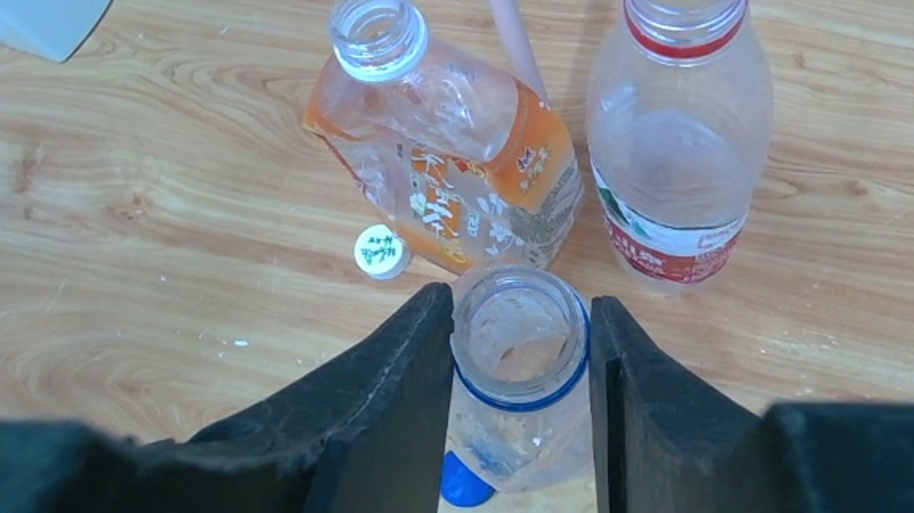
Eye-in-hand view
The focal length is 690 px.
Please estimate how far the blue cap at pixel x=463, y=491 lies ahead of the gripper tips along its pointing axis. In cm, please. About 3.0 cm.
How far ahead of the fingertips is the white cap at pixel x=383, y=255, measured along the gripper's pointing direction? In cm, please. 14.7 cm ahead.
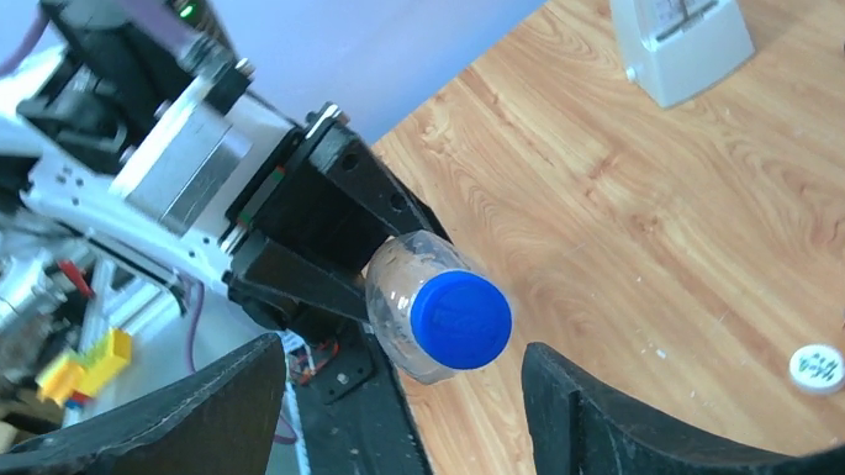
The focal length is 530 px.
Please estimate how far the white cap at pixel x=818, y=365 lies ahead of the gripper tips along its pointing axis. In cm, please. About 9.1 cm.
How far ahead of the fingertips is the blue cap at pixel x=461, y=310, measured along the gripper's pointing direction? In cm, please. 1.4 cm ahead.
